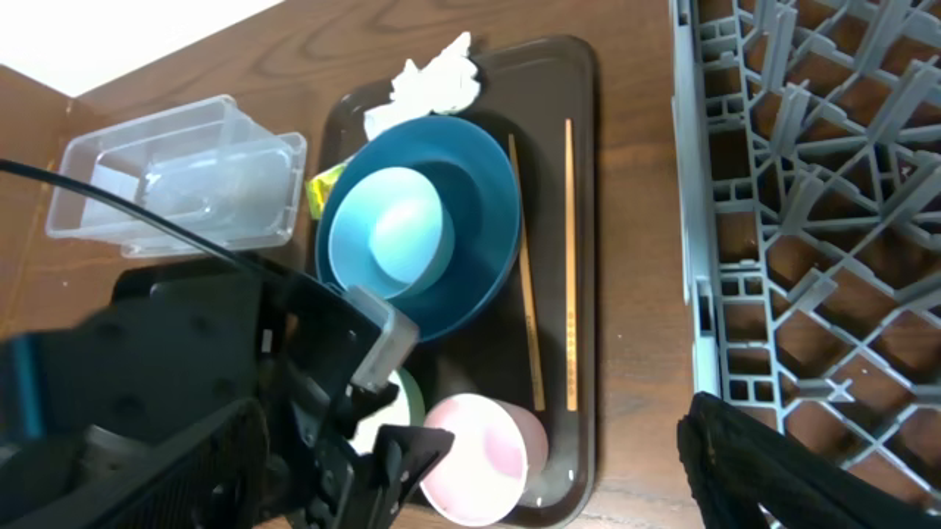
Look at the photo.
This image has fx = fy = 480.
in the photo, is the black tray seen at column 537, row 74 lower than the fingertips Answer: no
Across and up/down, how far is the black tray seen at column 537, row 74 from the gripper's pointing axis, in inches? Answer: right by 2.5 inches, up by 1.8 inches
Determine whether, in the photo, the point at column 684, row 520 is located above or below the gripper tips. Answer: below
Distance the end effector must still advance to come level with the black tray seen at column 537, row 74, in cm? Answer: 40.1 centimeters
